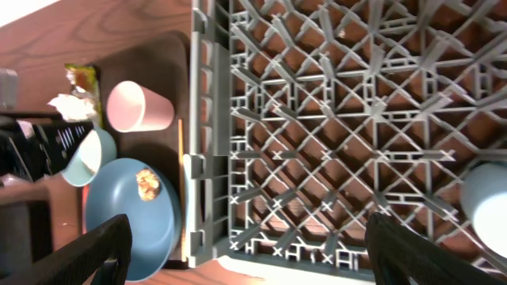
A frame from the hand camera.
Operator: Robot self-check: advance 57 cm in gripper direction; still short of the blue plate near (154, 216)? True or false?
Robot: false
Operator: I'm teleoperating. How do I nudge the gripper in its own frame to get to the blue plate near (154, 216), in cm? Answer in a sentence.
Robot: Move the gripper 17.6 cm left, 24.2 cm down and 28.8 cm forward.
